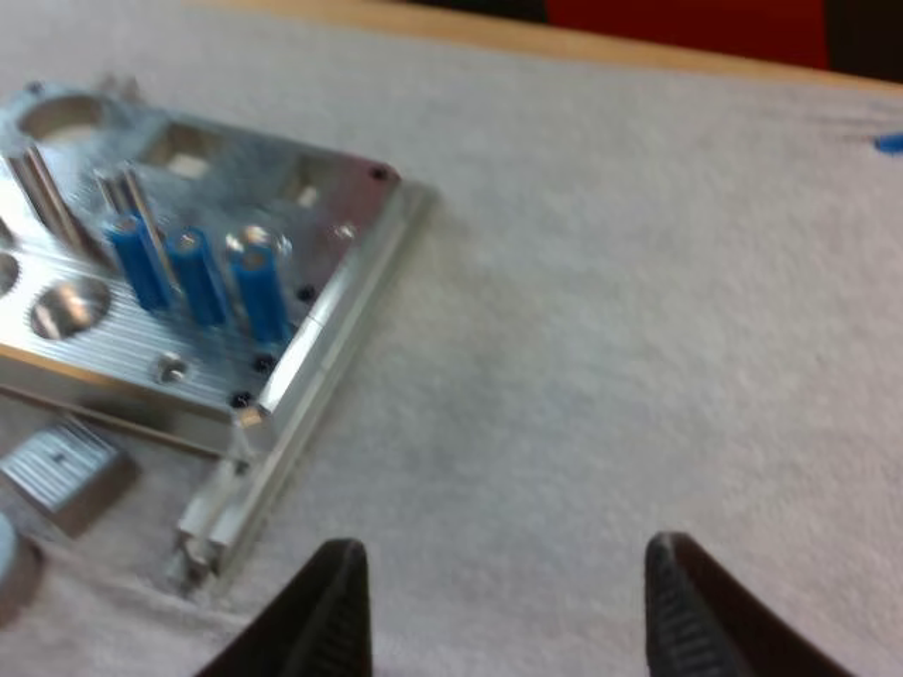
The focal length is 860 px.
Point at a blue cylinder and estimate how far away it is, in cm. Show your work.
Pixel: (256, 274)
Opposite edges: (242, 299), (281, 289)
Span in the image = √((281 − 242)² + (299 − 289)²) = 40 px
True span ≈ 1.8 cm
Distance from the camera = focal length × true span / span in the image = 860 × 1.8 / 40 = 38.7 cm
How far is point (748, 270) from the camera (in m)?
0.504
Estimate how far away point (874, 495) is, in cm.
41.3
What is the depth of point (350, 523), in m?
0.401
